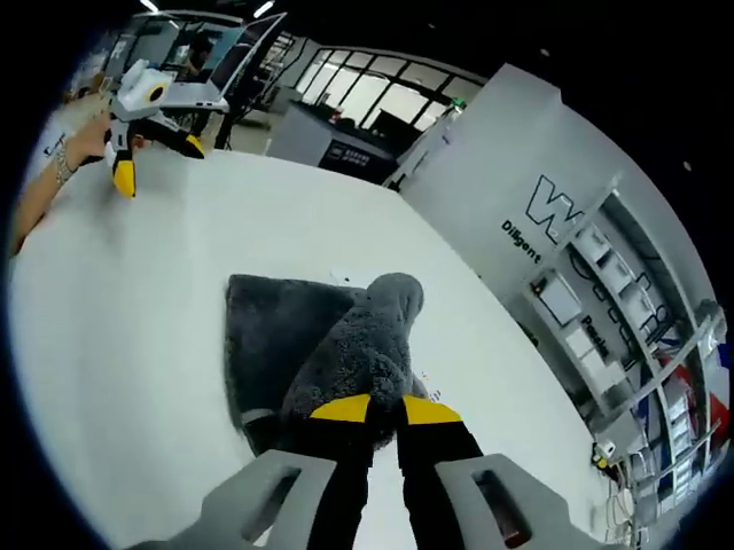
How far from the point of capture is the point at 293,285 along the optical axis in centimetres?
28.3

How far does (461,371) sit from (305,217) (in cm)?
41.4

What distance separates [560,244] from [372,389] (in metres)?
1.858

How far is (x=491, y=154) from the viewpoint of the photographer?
2072 millimetres

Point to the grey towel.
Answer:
(344,344)

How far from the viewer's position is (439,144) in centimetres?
218.9

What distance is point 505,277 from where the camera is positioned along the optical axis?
2.246 m

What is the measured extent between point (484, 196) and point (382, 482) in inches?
101.47

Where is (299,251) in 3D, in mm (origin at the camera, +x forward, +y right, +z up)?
(373, -130, 56)

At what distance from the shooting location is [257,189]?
1.394 ft

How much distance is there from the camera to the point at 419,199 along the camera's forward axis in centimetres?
258.6

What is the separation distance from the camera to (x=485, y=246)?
2.334 m

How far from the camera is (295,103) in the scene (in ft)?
6.640

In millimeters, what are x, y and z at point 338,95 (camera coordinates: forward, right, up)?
(3825, -866, 3962)

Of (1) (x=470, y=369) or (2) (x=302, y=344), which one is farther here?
(1) (x=470, y=369)

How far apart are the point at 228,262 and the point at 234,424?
7.94 inches

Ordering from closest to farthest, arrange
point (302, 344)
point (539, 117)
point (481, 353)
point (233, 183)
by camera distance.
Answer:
1. point (302, 344)
2. point (233, 183)
3. point (481, 353)
4. point (539, 117)

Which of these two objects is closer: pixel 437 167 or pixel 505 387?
pixel 505 387
